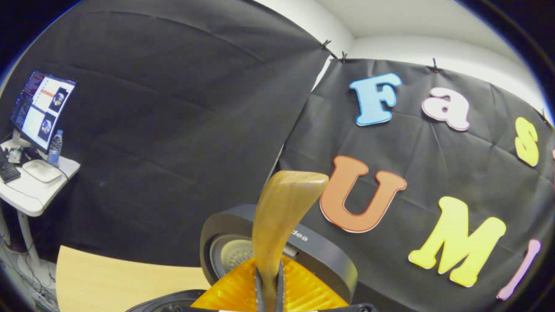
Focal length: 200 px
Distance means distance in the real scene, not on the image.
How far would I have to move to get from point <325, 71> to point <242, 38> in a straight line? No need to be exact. roughly 56 cm
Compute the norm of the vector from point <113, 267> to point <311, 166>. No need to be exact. roughly 88 cm
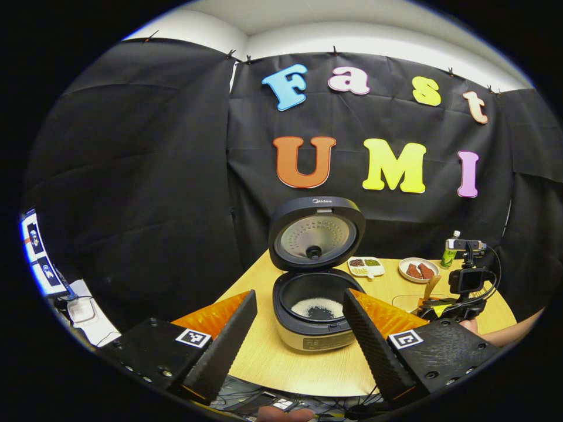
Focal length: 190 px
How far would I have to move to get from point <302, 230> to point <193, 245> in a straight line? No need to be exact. roughly 66 cm
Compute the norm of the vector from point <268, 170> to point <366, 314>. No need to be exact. roughly 86 cm
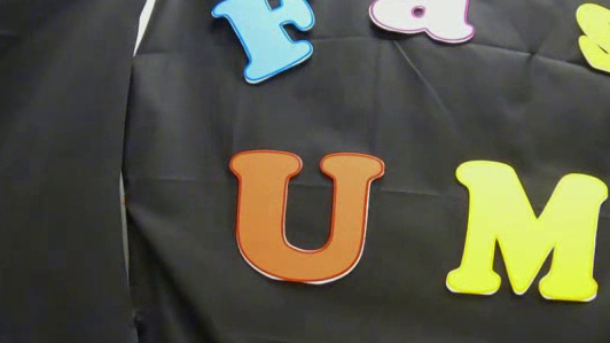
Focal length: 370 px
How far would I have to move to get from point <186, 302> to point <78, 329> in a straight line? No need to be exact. roughly 26 cm
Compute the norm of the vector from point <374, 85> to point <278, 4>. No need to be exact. roughly 33 cm
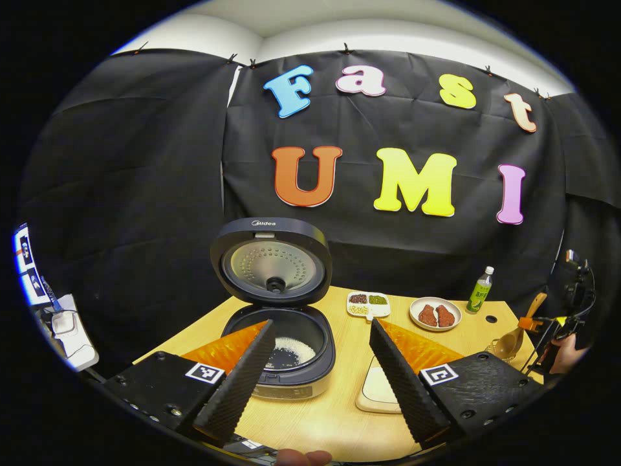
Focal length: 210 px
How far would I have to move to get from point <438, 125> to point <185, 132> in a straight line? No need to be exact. roughly 104 cm
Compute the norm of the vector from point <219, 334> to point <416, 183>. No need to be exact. roughly 86 cm
